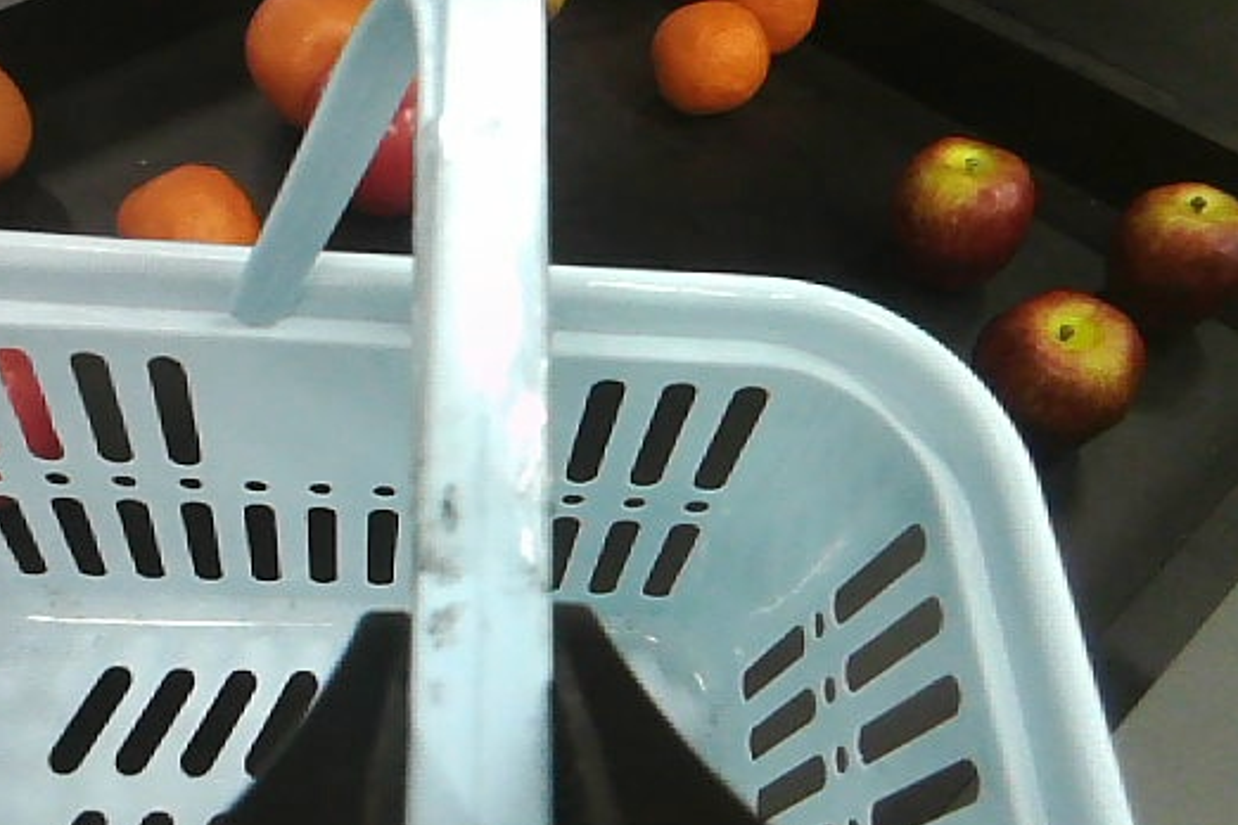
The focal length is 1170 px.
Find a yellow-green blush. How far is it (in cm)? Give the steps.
Location: (966, 207)
Edge pixels: (926, 281), (994, 145)
Apparent span = √((994 − 926)² + (281 − 145)²) = 152 px
Actual span ≈ 8.0 cm
Distance = focal length × actual span ÷ apparent span = 1170 × 8.0 ÷ 152 = 61.6 cm
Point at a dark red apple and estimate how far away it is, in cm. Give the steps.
Location: (1191, 242)
Edge pixels: (1185, 183), (1185, 323)
Apparent span = 323 − 183 = 140 px
Actual span ≈ 7.4 cm
Distance = focal length × actual span ÷ apparent span = 1170 × 7.4 ÷ 140 = 61.8 cm
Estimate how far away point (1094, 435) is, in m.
0.561
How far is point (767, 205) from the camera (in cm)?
72.9
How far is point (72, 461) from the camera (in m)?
0.290
